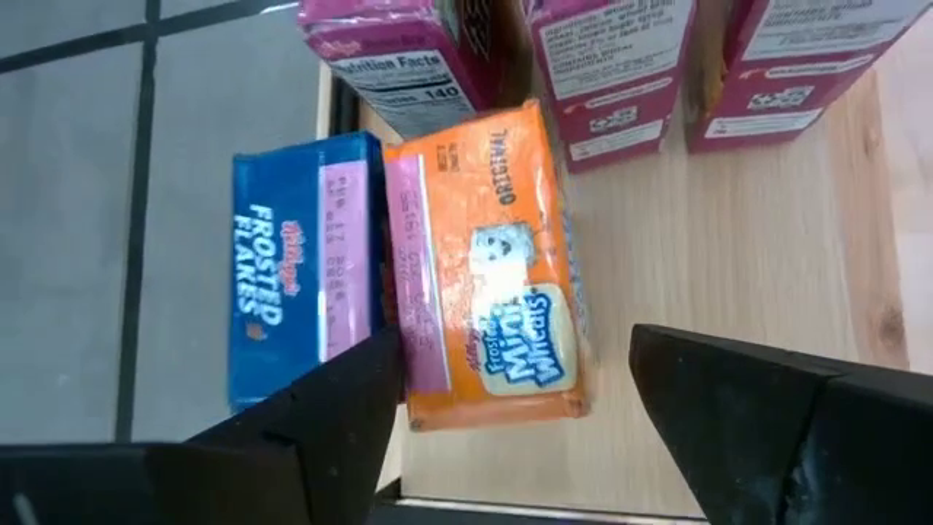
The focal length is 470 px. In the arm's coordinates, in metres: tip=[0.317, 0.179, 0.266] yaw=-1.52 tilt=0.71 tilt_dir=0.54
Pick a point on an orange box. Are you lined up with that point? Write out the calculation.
Orange box: at (496, 277)
Going straight down, the gripper lands at: (514, 349)
Error right in the image ≈ 0.002 m
Error up in the image ≈ 0.014 m
Image right, in the arm's axes = (cos(yaw), sin(yaw)) = (cos(-1.52), sin(-1.52)) = (0.051, -0.999)
Image up, in the arm's axes = (-sin(yaw), cos(yaw)) = (0.999, 0.051)
Move = error right · image right + error up · image up = 0.002 · (0.051, -0.999) + 0.014 · (0.999, 0.051) = (0.014, -0.001) m
New position = tip + move = (0.317, 0.179) + (0.014, -0.001) = (0.331, 0.178) m
Distance to move = √(0.014² + (-0.001)²) = 0.014 m
Lined up (within 0.02 m)? 0.014 < 0.02, so yes
